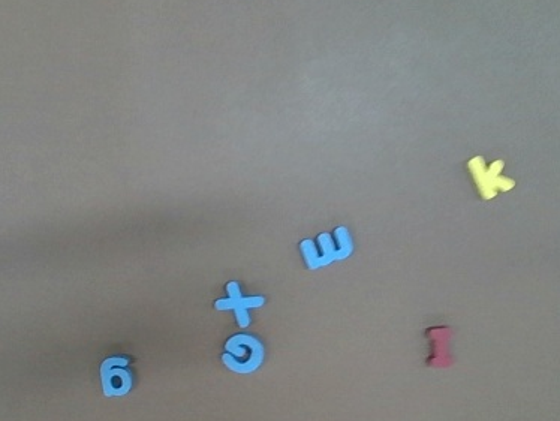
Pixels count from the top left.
From where this photo was taken, how far away is the spot at pixel <47, 241>?
A) 44 cm
B) 89 cm
C) 63 cm
D) 127 cm
A)
what depth is the spot at pixel <125, 207> at
A) 198 cm
B) 21 cm
C) 44 cm
D) 94 cm
C)
Estimate the real-world distance between the spot at pixel <304, 89> and the spot at pixel <101, 170>.
A) 11 cm
B) 5 cm
C) 7 cm
D) 17 cm
D)
Say the depth of the spot at pixel <226, 268>.
A) 77 cm
B) 45 cm
B)
Please give distance of the spot at pixel <47, 241> from the spot at pixel <89, 21>.
A) 17 cm
B) 11 cm
A)
How far does the spot at pixel <101, 170> lie from the point of view of this shot?
A) 44 cm
B) 93 cm
A)
Find the distance between the spot at pixel <125, 207> and the spot at pixel <226, 268>.
A) 5 cm
B) 2 cm
C) 3 cm
D) 9 cm
D)
The spot at pixel <304, 89> — depth?
A) 30 cm
B) 44 cm
B)
